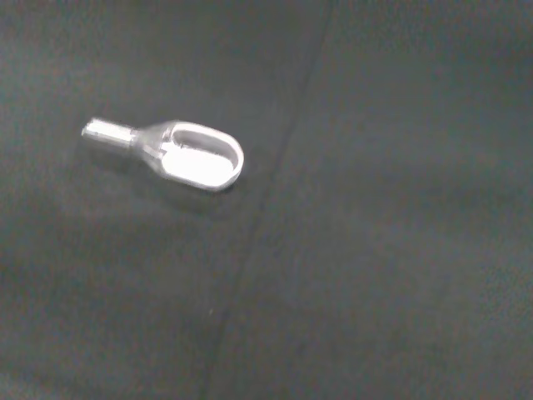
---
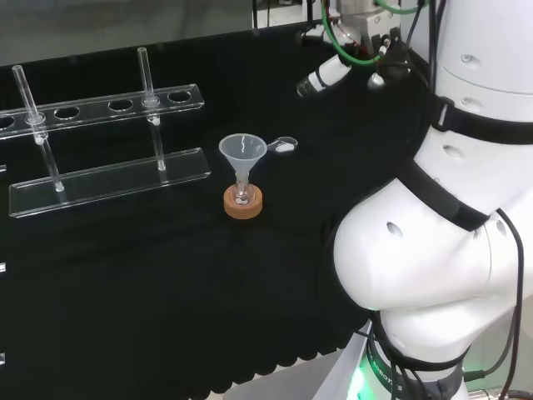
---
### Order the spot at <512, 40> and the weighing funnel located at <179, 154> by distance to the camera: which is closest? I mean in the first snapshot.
the weighing funnel located at <179, 154>

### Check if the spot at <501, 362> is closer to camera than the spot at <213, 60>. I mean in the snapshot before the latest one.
yes

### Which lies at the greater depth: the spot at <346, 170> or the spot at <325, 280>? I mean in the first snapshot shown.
the spot at <346, 170>

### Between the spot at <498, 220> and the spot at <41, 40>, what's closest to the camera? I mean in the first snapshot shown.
the spot at <498, 220>

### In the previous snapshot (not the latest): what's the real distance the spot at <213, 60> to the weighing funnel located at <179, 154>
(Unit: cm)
about 10.8 centimetres

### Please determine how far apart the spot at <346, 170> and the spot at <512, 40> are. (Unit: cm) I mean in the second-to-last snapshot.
about 20.2 centimetres

